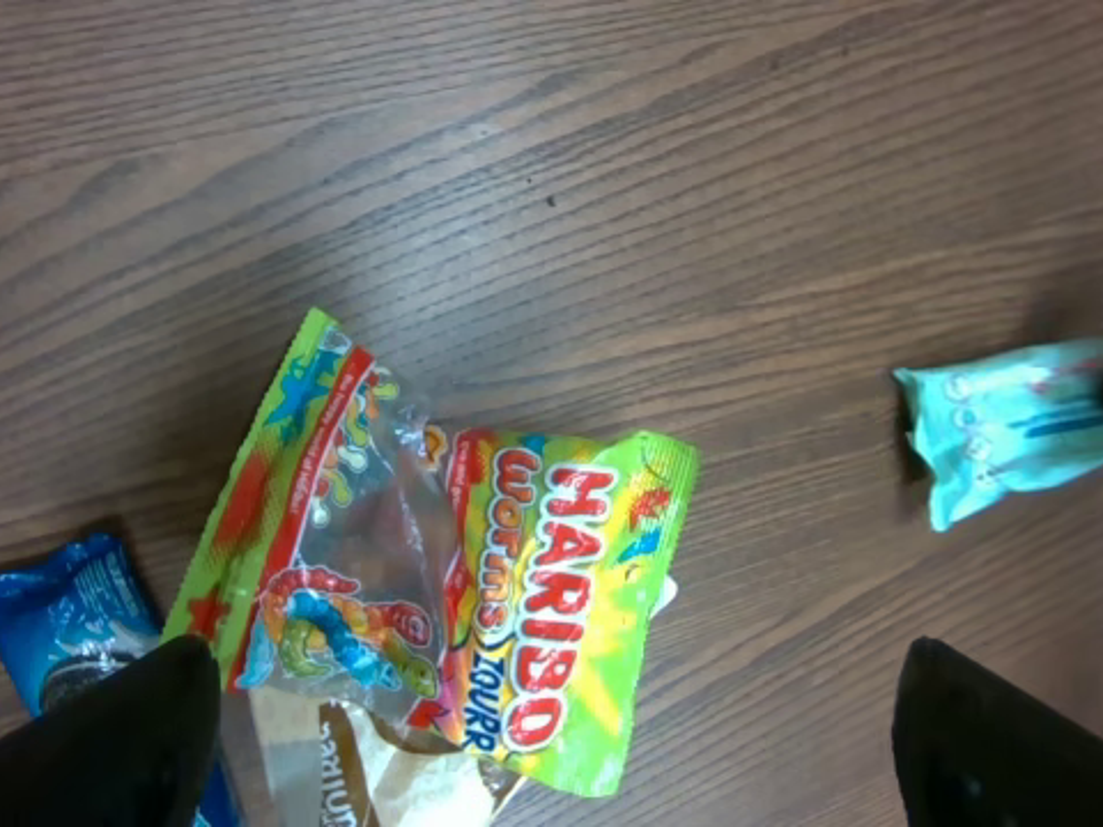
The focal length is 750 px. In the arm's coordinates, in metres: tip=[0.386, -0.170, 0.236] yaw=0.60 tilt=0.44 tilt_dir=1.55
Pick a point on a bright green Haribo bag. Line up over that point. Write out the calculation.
Bright green Haribo bag: at (435, 605)
Going straight down, the gripper lands at: (409, 455)
Error right in the picture: about 0.008 m
Error up in the picture: about -0.053 m
Picture right, in the arm's axes = (cos(yaw), sin(yaw)) = (cos(0.60), sin(0.60)) = (0.825, 0.565)
Picture up, in the arm's axes = (-sin(yaw), cos(yaw)) = (-0.565, 0.825)
Move = error right * picture right + error up * picture up = 0.008 * (0.825, 0.565) + (-0.053) * (-0.565, 0.825) = (0.037, -0.039) m
Goal = tip + move = (0.386, -0.170) + (0.037, -0.039) = (0.423, -0.209) m
Length of the move = sqrt(0.037^2 + (-0.039)^2) = 0.054 m
Lined up already (within 0.02 m)? 0.054 >= 0.02, so no
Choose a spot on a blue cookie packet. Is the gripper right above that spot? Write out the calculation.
Blue cookie packet: at (1016, 433)
Going straight down, the gripper lands at: (409, 455)
Error right in the picture: about 0.318 m
Error up in the picture: about -0.003 m
Picture right, in the arm's axes = (cos(yaw), sin(yaw)) = (cos(0.60), sin(0.60)) = (0.825, 0.565)
Picture up, in the arm's axes = (-sin(yaw), cos(yaw)) = (-0.565, 0.825)
Move = error right * picture right + error up * picture up = 0.318 * (0.825, 0.565) + (-0.003) * (-0.565, 0.825) = (0.264, 0.177) m
Goal = tip + move = (0.386, -0.170) + (0.264, 0.177) = (0.650, 0.007) m
Length of the move = sqrt(0.264^2 + 0.177^2) = 0.318 m
Lined up (within 0.02 m)? 0.318 >= 0.02, so no
